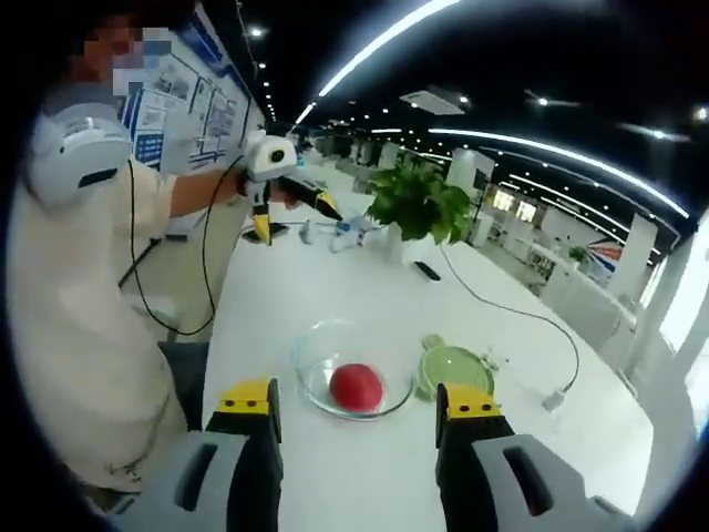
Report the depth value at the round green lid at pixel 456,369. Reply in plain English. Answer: The round green lid at pixel 456,369 sits about 15.9 inches away.
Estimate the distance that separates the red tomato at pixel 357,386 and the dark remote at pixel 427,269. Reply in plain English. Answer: Around 22.1 inches, point to point.
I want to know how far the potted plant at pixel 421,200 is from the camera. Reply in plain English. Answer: Looks like 24.8 inches.
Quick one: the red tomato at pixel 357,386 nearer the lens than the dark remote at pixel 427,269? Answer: yes
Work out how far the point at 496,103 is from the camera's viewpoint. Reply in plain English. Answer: The depth is 97.5 inches.
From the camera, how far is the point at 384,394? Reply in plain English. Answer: 12.9 inches from the camera.
